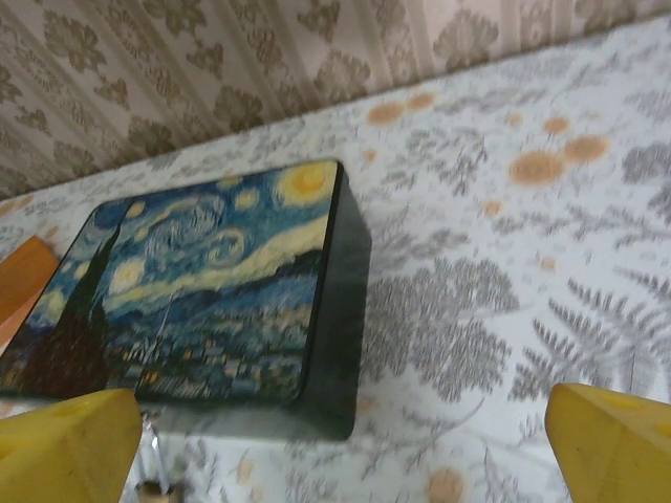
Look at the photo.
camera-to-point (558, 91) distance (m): 0.382
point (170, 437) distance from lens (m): 0.302
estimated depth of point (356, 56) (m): 0.460
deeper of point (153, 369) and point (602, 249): point (602, 249)
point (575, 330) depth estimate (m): 0.252
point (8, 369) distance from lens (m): 0.279
